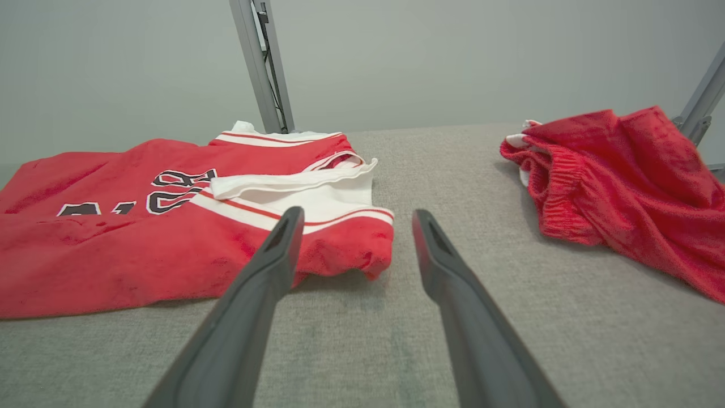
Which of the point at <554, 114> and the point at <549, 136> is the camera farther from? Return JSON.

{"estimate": "point at <554, 114>"}

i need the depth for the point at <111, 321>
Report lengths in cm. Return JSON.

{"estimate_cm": 15.5}

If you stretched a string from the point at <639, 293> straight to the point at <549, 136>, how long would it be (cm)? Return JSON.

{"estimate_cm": 11.7}

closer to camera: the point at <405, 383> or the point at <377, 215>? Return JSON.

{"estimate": "point at <405, 383>"}

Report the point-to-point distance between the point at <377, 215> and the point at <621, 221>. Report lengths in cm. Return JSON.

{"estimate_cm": 15.2}

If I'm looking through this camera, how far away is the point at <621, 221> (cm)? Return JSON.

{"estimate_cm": 16.7}

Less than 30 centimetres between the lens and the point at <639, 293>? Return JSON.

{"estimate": true}

